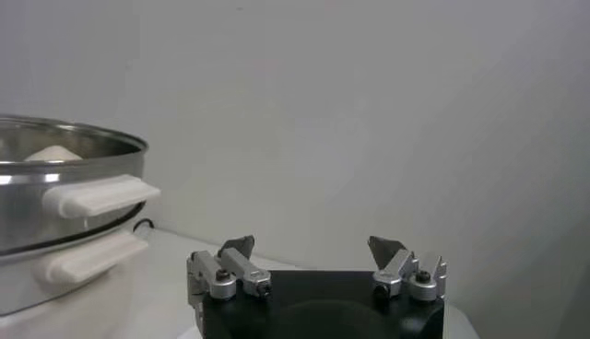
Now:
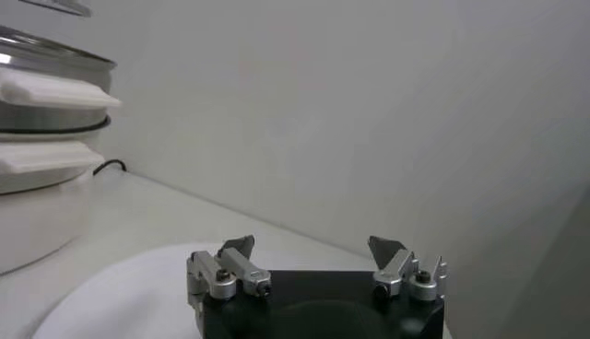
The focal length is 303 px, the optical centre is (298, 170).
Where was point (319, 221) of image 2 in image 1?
[349, 258]
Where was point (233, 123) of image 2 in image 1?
[254, 172]
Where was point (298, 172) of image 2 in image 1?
[322, 213]
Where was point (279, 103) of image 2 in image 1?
[297, 148]
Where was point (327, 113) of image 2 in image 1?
[345, 153]
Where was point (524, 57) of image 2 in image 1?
[533, 80]
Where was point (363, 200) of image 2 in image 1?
[390, 233]
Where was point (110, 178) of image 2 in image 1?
[140, 238]
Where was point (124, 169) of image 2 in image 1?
[152, 226]
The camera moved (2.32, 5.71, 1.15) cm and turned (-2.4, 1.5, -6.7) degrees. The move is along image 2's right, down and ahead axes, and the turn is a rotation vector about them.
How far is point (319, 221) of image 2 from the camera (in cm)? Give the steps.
Match in image 1: (349, 258)
Lens distortion: small
Without the rotation = (349, 258) rotated by (2.4, -1.5, 6.7) degrees = (331, 249)
Shift in y = 249 − 221 = 28 px
Pixels from centre = 249 − 170 = 79 px
Depth = (focal length × move down − pixels from centre × move ahead) / shift = (303 × 5.71 − 79 × 1.15) / 28 = (1730.13 − 90.85) / 28 = 1639.28 / 28 = 58.5 cm
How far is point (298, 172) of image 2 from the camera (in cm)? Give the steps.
Match in image 1: (322, 213)
Lens distortion: small
Without the rotation = (322, 213) rotated by (2.4, -1.5, 6.7) degrees = (310, 202)
Shift in y = 202 − 172 = 30 px
Pixels from centre = 202 − 170 = 32 px
Depth = (focal length × move down − pixels from centre × move ahead) / shift = (303 × 5.71 − 32 × 1.15) / 30 = (1730.13 − 36.8) / 30 = 1693.33 / 30 = 56.4 cm
